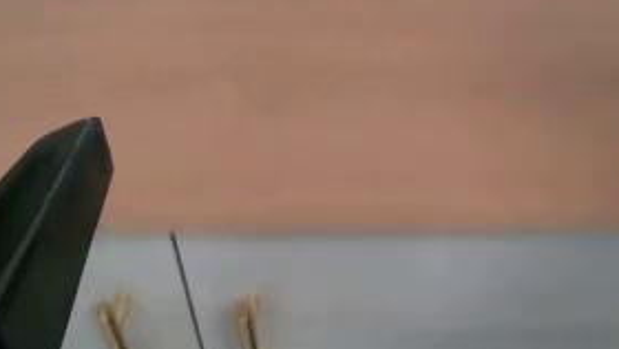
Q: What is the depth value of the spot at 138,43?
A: The depth is 471 millimeters.
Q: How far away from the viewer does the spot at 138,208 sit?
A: Roughly 365 millimeters from the viewpoint.
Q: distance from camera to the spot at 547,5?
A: Maybe 493 millimeters.
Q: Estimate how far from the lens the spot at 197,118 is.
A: The spot at 197,118 sits about 415 millimeters away.
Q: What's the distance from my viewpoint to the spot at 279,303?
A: Its depth is about 407 millimeters.
